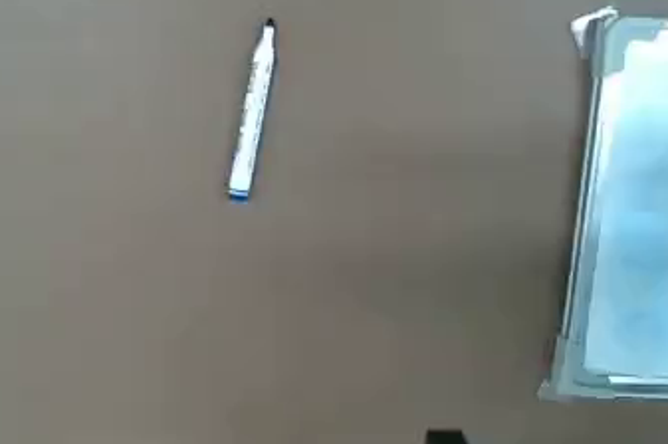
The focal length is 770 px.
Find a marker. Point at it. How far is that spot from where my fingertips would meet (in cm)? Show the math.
Where the fingertips would meet: at (202, 441), depth: about 15.6 cm
Marker: at (252, 106), depth: about 57.3 cm
Ahead = object depth - fingertip depth = 57.3 - 15.6 = 41.7 cm
Right of the fingertips: about 1.5 cm
Down from the fingertips: about -11.4 cm
Distance = sqrt(ahead^2 + right^2 + down^2) = sqrt(41.7^2 + 1.5^2 + (-11.4)^2) = 43.3 cm
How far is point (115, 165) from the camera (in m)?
0.58
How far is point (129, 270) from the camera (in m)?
0.60
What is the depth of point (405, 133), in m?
0.58
